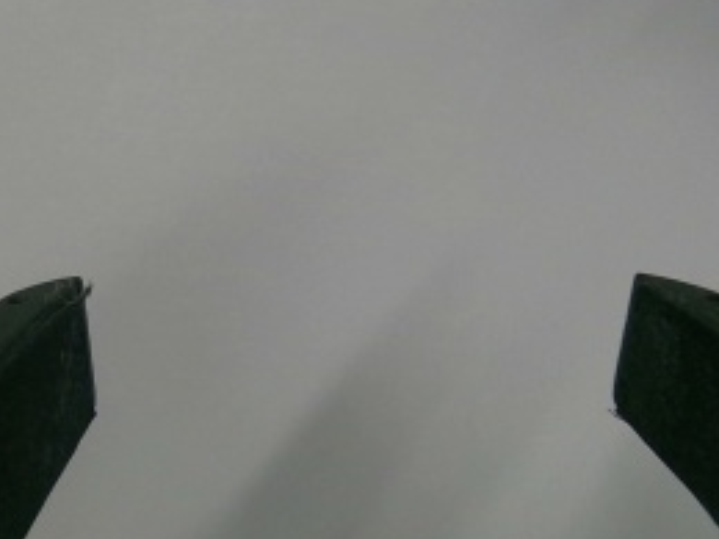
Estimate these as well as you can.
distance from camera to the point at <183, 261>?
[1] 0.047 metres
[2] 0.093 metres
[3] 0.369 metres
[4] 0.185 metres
[4]
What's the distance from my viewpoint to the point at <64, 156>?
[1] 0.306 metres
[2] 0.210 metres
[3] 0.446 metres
[2]
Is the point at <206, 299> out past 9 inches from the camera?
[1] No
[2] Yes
[1]
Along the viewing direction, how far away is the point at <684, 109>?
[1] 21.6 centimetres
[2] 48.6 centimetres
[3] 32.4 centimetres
[1]
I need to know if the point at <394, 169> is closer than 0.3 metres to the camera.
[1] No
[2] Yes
[2]
